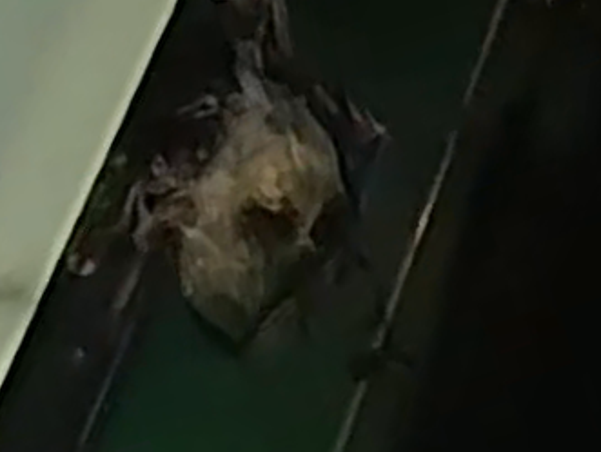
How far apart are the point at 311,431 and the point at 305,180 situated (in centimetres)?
60.3

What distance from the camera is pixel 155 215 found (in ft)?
1.526

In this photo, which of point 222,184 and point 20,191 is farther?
point 222,184

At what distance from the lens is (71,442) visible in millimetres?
484

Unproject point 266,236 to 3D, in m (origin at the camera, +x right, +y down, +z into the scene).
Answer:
(-0.012, 0.004, 0.482)

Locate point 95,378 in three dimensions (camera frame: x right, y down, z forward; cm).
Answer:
(-7.4, 5.5, 48.9)

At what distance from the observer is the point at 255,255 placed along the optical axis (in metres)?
0.483

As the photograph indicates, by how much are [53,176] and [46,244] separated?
0.85 inches

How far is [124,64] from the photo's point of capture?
1.394ft

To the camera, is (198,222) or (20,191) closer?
(20,191)

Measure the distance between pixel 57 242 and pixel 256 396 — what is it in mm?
645

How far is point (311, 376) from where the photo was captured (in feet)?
3.415

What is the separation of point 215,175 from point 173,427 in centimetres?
58.3

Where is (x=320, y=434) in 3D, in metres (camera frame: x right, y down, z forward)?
(0.015, 0.161, 1.046)

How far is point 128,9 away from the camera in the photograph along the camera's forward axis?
43.4 cm

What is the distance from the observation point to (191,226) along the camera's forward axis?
46.7cm

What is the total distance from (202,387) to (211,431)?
3.4cm

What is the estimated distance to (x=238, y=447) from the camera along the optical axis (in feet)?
3.375

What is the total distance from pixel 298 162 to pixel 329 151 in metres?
0.012

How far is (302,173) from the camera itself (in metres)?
0.466
